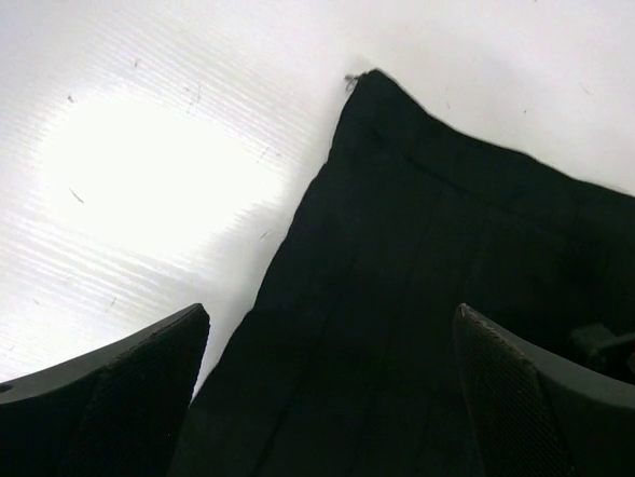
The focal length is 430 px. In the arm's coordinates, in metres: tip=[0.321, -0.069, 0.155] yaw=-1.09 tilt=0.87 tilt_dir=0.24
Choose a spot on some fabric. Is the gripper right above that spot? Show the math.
Fabric: at (329, 412)
Going straight down, the gripper lands at: (282, 278)
Error right in the image: about 0.032 m
Error up in the image: about -0.093 m
Image right, in the arm's axes = (cos(yaw), sin(yaw)) = (cos(-1.09), sin(-1.09)) = (0.462, -0.887)
Image up, in the arm's axes = (-sin(yaw), cos(yaw)) = (0.887, 0.462)
Move = error right * image right + error up * image up = 0.032 * (0.462, -0.887) + (-0.093) * (0.887, 0.462) = (-0.068, -0.071) m
Goal = tip + move = (0.321, -0.069) + (-0.068, -0.071) = (0.253, -0.140) m
Length of the move = sqrt((-0.068)^2 + (-0.071)^2) = 0.098 m
Lined up (within 0.02 m)? 0.098 >= 0.02, so no
